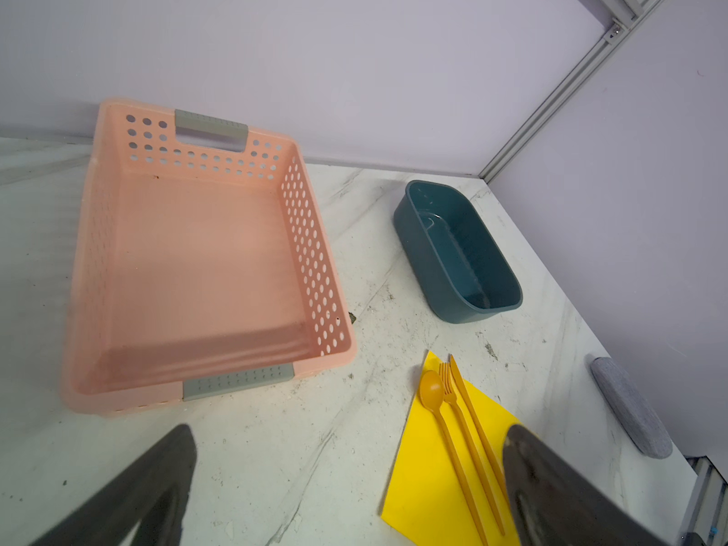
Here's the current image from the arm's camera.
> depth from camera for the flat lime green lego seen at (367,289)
No flat lime green lego in view, so I can't say.
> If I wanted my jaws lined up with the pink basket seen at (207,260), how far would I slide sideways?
Just about 16.5 centimeters to the left.
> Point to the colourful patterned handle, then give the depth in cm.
I'd need a view that shows the colourful patterned handle, and this one doesn't.
